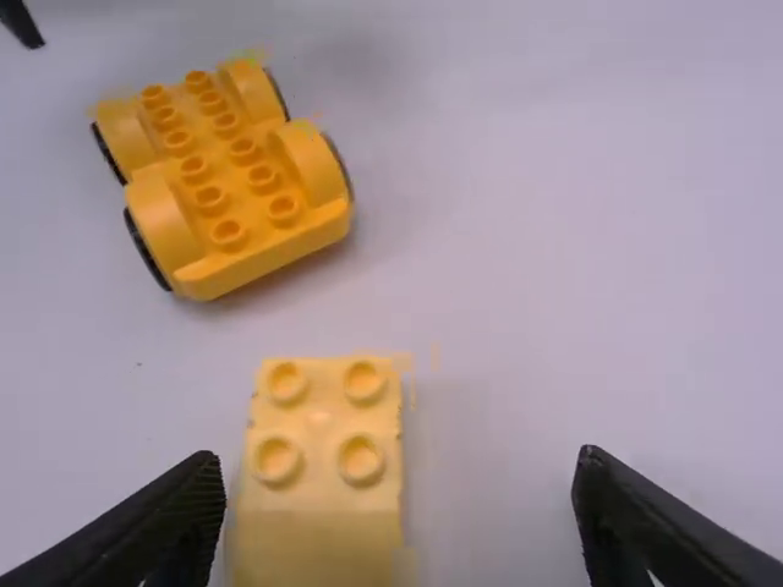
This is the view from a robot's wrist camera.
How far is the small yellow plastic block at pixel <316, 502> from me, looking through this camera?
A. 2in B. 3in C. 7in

B. 3in

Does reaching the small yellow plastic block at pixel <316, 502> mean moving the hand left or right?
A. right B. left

B. left

